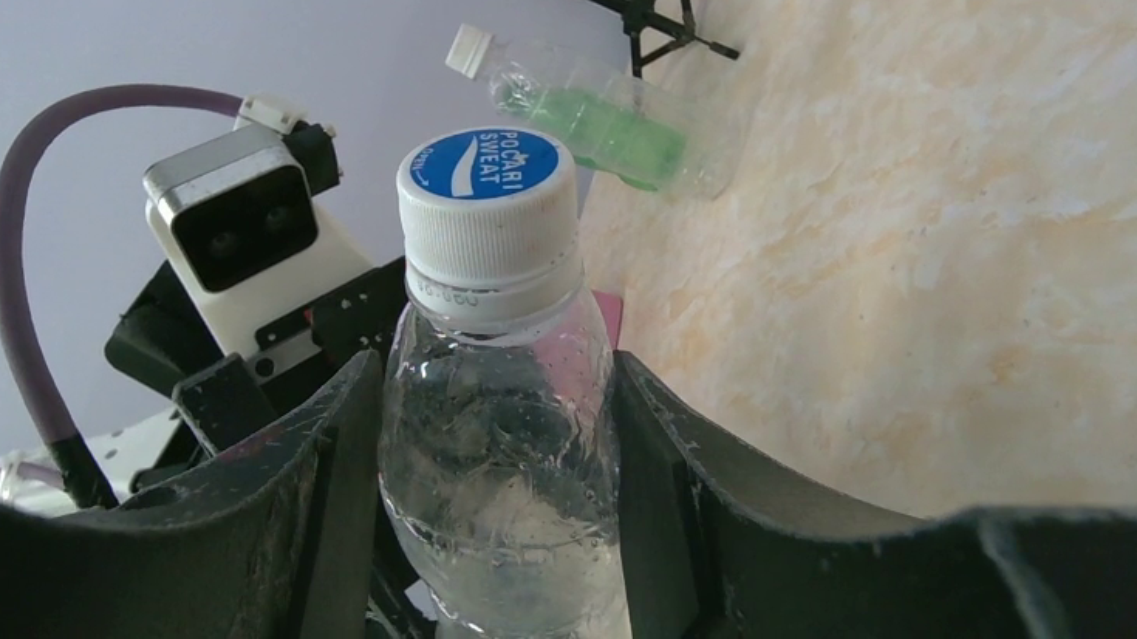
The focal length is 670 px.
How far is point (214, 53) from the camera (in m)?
0.788
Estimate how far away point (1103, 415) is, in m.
0.192
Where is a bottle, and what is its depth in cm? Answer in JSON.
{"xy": [638, 132], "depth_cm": 45.4}
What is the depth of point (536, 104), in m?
0.440
